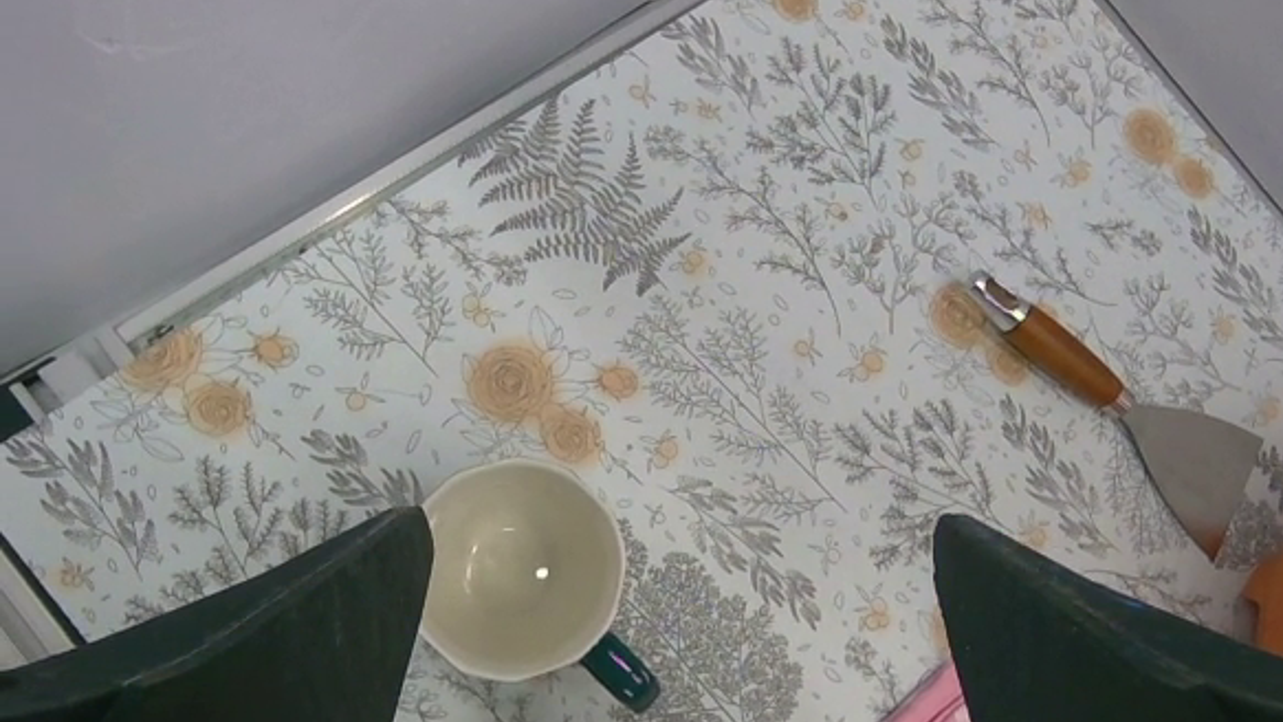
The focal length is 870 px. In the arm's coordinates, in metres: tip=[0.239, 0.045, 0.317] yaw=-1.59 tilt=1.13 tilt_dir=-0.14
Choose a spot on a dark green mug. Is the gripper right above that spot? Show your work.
Dark green mug: at (531, 553)
Spot straight below the gripper: (535, 601)
Error right in the image ≈ -0.006 m
Error up in the image ≈ 0.020 m
Image right, in the arm's axes = (cos(yaw), sin(yaw)) = (cos(-1.59), sin(-1.59)) = (-0.019, -1.000)
Image up, in the arm's axes = (-sin(yaw), cos(yaw)) = (1.000, -0.019)
Move = error right × image right + error up × image up = -0.006 × (-0.019, -1.000) + 0.020 × (1.000, -0.019) = (0.020, 0.006) m
Target = tip + move = (0.239, 0.045) + (0.020, 0.006) = (0.259, 0.051) m
Length of the move = √(0.020² + 0.006²) = 0.021 m
Lined up (within 0.02 m)? 0.021 ≥ 0.02, so no
